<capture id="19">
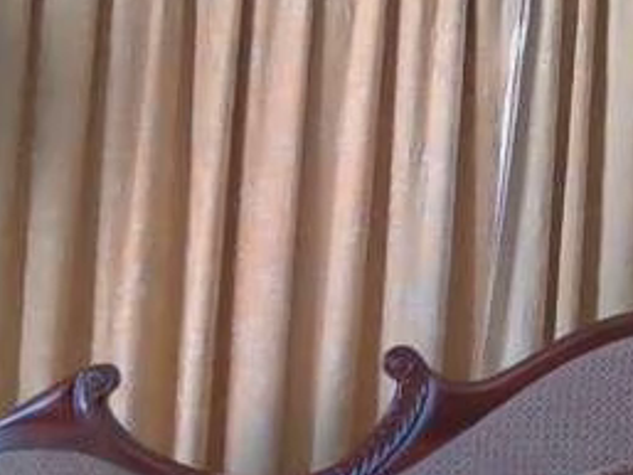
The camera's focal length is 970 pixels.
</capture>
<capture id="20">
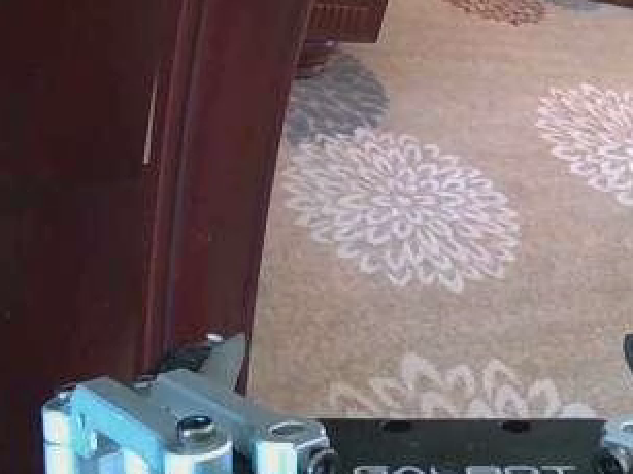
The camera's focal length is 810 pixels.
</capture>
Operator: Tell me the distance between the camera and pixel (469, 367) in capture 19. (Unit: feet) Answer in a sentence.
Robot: I'd say 7.1 feet.
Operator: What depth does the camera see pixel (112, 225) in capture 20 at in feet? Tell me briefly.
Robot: Close to 2.7 feet.
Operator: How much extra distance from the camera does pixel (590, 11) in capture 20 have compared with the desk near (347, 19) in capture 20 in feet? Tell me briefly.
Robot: Estimated 1.6 feet.
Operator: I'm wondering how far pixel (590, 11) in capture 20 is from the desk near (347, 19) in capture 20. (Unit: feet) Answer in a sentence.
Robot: The distance is about 2.5 feet.
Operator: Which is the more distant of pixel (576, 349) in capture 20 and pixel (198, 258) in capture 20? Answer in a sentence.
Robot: Pixel (576, 349) in capture 20 is further away.
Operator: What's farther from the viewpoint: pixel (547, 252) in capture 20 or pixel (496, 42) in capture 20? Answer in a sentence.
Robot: Pixel (496, 42) in capture 20 is the farther one.
